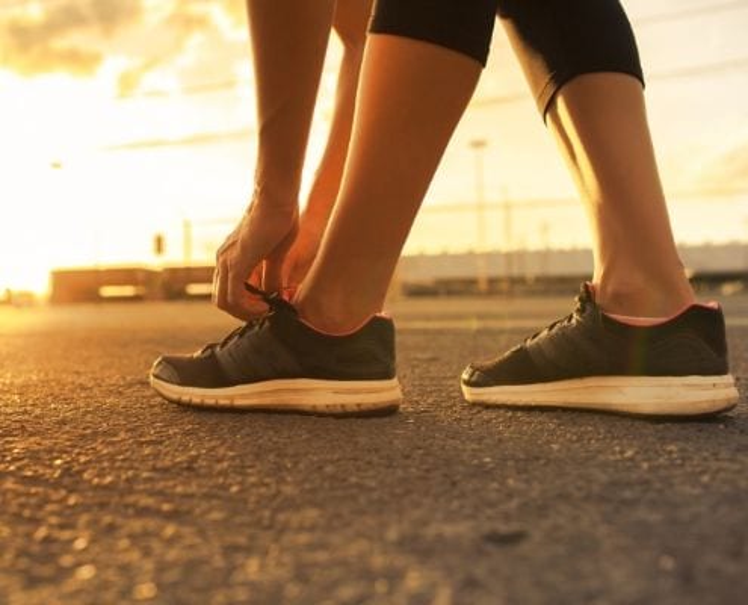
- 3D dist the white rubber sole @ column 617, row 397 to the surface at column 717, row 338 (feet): 0.4
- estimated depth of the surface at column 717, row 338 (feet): 4.1
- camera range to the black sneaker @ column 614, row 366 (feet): 4.2
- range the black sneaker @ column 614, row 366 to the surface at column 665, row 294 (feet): 0.3
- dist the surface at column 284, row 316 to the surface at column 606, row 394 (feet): 1.1
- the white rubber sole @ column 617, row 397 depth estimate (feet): 4.1
